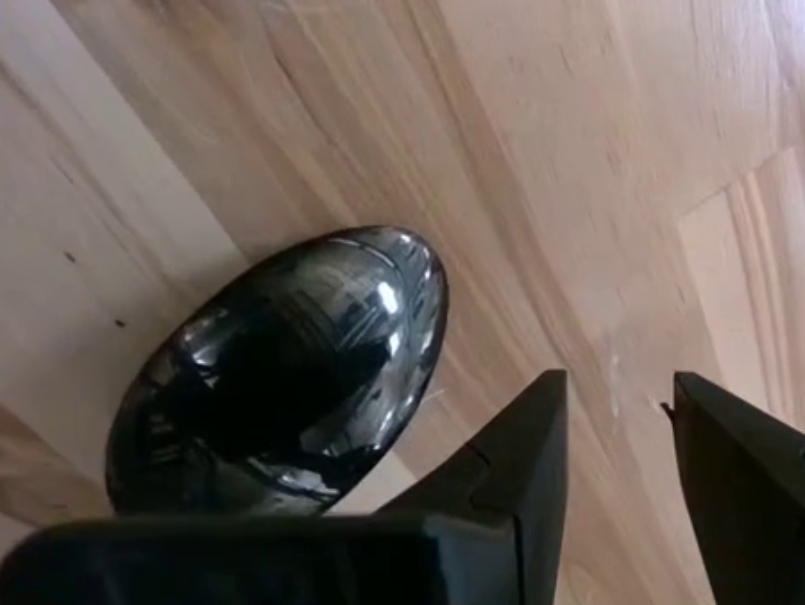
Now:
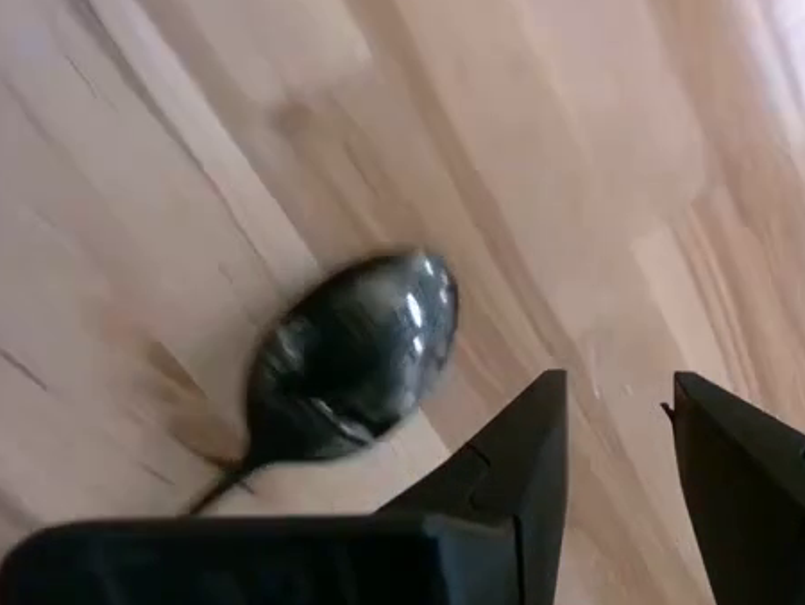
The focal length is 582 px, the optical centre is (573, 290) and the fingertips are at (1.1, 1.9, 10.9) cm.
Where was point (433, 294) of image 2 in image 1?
[414, 278]
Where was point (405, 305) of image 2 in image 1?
[372, 290]
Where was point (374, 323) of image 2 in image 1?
[326, 314]
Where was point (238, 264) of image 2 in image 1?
[99, 244]
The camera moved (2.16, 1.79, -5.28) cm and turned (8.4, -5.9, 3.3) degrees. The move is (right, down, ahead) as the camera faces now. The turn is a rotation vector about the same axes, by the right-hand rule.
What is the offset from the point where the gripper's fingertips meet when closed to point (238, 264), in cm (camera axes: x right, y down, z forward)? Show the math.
Same point in image 1: (99, 244)
Lens distortion: small
Corrected for the turn = (99, 244) rotated by (-8.4, 5.9, -3.3) degrees = (191, 354)
Shift in y = 354 − 264 = 90 px
Pixels from centre = 354 − 290 = 64 px
Depth = (focal length × move down − pixels from centre × move ahead) ÷ shift = (582 × 1.79 − 64 × (-5.28)) ÷ 90 = (1041.78 − (-337.92)) ÷ 90 = 1379.7 ÷ 90 = 15.3 cm
Right of the camera = (x − centre x) × depth ÷ focal length = (238 − 573) × 15.3 ÷ 582 = -8.8 cm
Down from the camera = (y − centre y) × depth ÷ focal length = (264 − 290) × 15.3 ÷ 582 = -0.7 cm
From the fingertips = (right, down, depth) − fingertips = (-8.8, -0.7, 15.3) − (1.1, 1.9, 10.9) = (-9.9, -2.6, 4.4) cm
Would closing now pinch that exact spot? no
